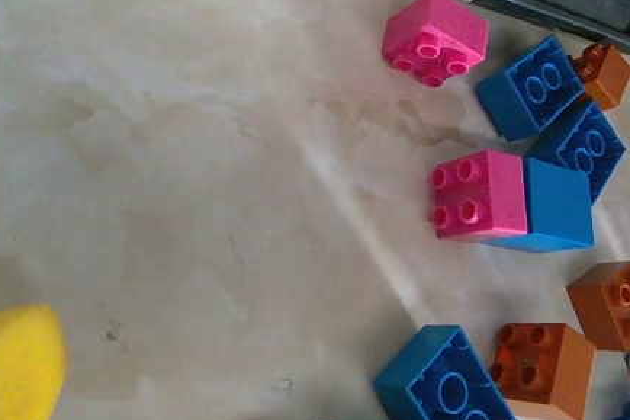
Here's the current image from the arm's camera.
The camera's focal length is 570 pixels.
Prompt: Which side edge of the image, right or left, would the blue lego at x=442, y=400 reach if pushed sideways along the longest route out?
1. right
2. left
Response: 2

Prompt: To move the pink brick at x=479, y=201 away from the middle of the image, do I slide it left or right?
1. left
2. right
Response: 2

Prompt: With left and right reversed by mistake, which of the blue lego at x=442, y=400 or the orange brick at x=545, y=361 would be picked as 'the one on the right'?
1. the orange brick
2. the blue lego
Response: 2

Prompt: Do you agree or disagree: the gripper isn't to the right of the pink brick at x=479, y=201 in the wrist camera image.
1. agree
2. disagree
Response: 1

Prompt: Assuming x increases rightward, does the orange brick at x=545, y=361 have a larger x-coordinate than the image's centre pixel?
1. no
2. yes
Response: 2

